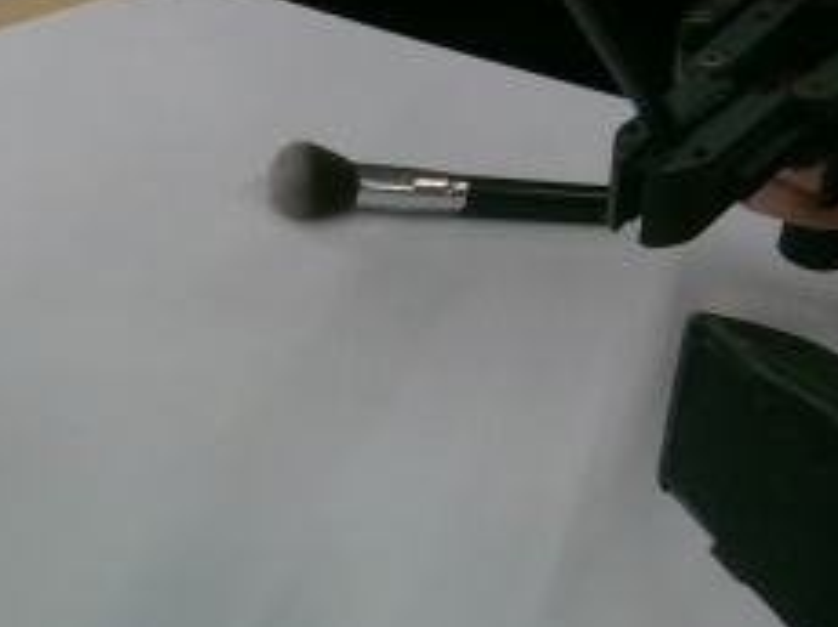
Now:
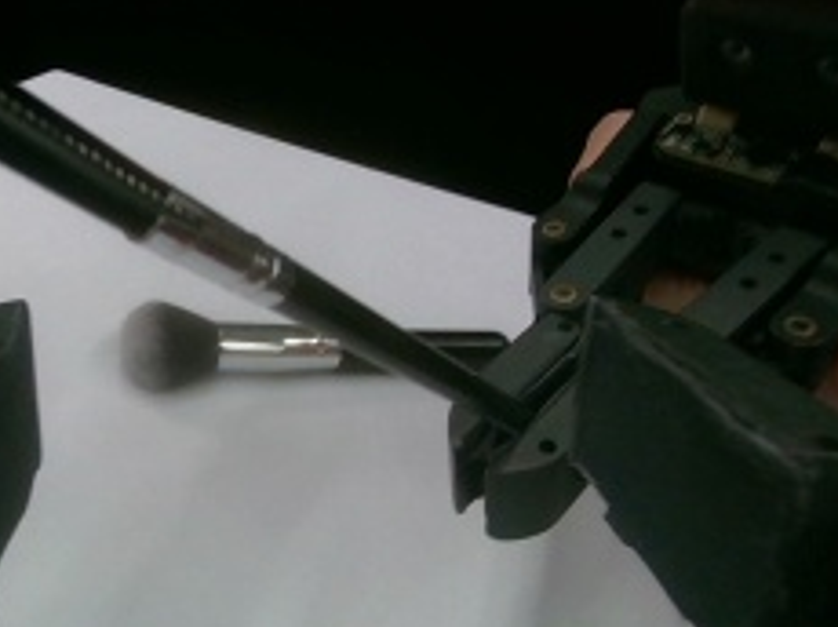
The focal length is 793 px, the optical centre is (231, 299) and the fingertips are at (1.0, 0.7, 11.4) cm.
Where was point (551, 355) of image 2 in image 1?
[705, 96]
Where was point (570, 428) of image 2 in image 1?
[721, 143]
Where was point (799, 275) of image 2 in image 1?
out of view
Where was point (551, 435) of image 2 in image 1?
[703, 146]
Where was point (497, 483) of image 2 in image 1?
[656, 186]
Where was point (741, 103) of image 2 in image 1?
out of view
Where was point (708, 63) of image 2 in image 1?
out of view
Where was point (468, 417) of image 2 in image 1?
[641, 130]
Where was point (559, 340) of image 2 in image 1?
[709, 86]
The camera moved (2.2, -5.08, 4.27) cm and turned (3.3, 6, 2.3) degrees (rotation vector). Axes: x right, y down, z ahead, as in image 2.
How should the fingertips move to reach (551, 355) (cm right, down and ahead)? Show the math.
Same point in image 1: (705, 96)
Lens distortion: small
With the camera's turn undone = (705, 96) rotated by (-3.3, -6, -2.3) degrees = (586, 137)
Shift in y = 137 - 355 = -218 px
Pixels from centre = 137 - 299 = -162 px
Depth = (focal length * move down - pixels from centre * move ahead) / shift = (793 * (-5.08) - (-162) * 4.27) / (-218) = (-4028.44 - (-691.74)) / (-218) = -3336.7 / (-218) = 15.3 cm
Right of the camera = (x - centre x) * depth / focal length = (551 - 231) * 15.3 / 793 = 6.2 cm
Down from the camera = (y - centre y) * depth / focal length = (355 - 299) * 15.3 / 793 = 1.1 cm
Offset = (right, down, depth) - fingertips = (6.2, 1.1, 15.3) - (1.0, 0.7, 11.4) = (5.2, 0.4, 3.9) cm
If I closed now, would that point be between the fingertips? no
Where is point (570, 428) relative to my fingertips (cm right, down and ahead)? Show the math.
Same point in image 1: (721, 143)
Lens distortion: small
With the camera's turn undone = (721, 143) rotated by (-3.3, -6, -2.3) degrees = (604, 181)
Shift in y = 181 - 428 = -247 px
Pixels from centre = 181 - 299 = -118 px
Depth = (focal length * move down - pixels from centre * move ahead) / shift = (793 * (-5.08) - (-118) * 4.27) / (-247) = (-4028.44 - (-503.86)) / (-247) = -3524.58 / (-247) = 14.3 cm
Right of the camera = (x - centre x) * depth / focal length = (570 - 231) * 14.3 / 793 = 6.1 cm
Down from the camera = (y - centre y) * depth / focal length = (428 - 299) * 14.3 / 793 = 2.3 cm
Offset = (right, down, depth) - fingertips = (6.1, 2.3, 14.3) - (1.0, 0.7, 11.4) = (5.1, 1.6, 2.9) cm
If I closed now, would that point be between the fingertips? no
